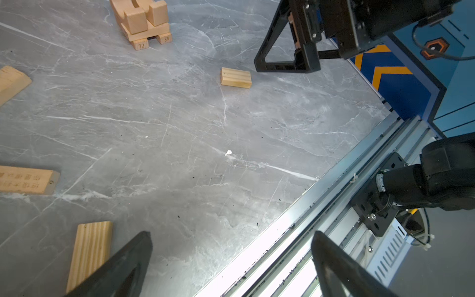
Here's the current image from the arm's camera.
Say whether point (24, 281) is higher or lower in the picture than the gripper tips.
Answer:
lower
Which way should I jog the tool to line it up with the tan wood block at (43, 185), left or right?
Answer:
left
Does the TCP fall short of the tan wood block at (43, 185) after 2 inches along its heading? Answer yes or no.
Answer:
yes
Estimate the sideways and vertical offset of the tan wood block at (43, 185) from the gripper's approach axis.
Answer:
8.2 inches left, 1.3 inches down
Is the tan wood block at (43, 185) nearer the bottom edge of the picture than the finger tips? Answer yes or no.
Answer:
no
